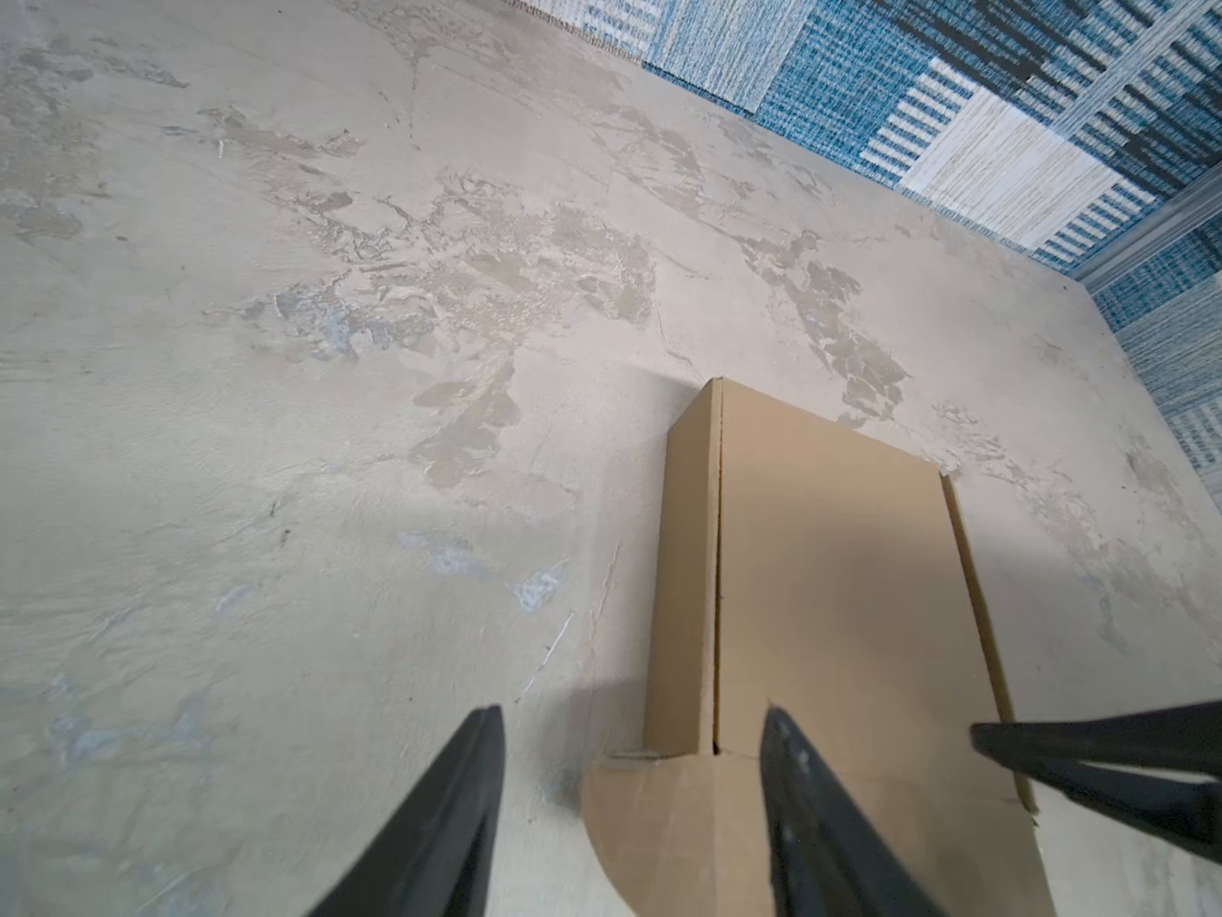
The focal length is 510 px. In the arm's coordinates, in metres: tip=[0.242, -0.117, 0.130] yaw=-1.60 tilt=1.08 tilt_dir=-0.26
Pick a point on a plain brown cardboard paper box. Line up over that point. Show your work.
Plain brown cardboard paper box: pixel (812, 616)
Spot straight below the gripper: (494, 769)
Gap right in the image ≈ 0.112 m
Gap up in the image ≈ 0.048 m
Image right, in the arm's axes = (cos(yaw), sin(yaw)) = (cos(-1.60), sin(-1.60)) = (-0.029, -1.000)
Image up, in the arm's axes = (-sin(yaw), cos(yaw)) = (1.000, -0.029)
Move = gap right * image right + gap up * image up = 0.112 * (-0.029, -1.000) + 0.048 * (1.000, -0.029) = (0.045, -0.113) m
Goal = tip + move = (0.242, -0.117) + (0.045, -0.113) = (0.287, -0.230) m
Length of the move = sqrt(0.045^2 + (-0.113)^2) = 0.122 m
Already lined up (within 0.02 m)? 0.122 >= 0.02, so no
